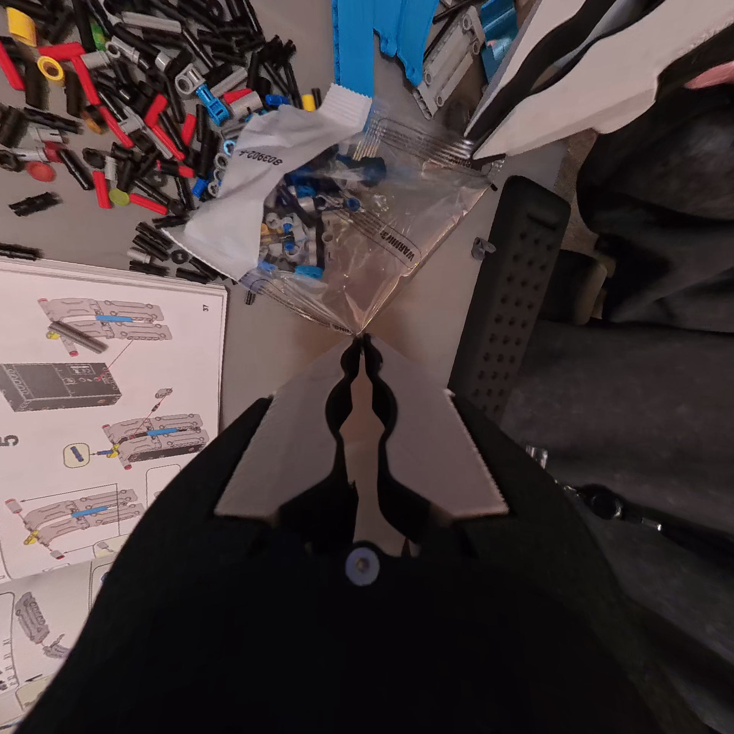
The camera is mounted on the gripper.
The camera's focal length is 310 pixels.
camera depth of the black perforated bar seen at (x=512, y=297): 329 millimeters
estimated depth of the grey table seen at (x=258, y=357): 222 millimeters
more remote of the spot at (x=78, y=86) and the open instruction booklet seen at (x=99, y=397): the open instruction booklet seen at (x=99, y=397)
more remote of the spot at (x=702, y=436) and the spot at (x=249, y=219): the spot at (x=702, y=436)
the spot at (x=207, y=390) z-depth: 206 millimeters
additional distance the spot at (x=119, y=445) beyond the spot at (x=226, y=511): 120 millimeters
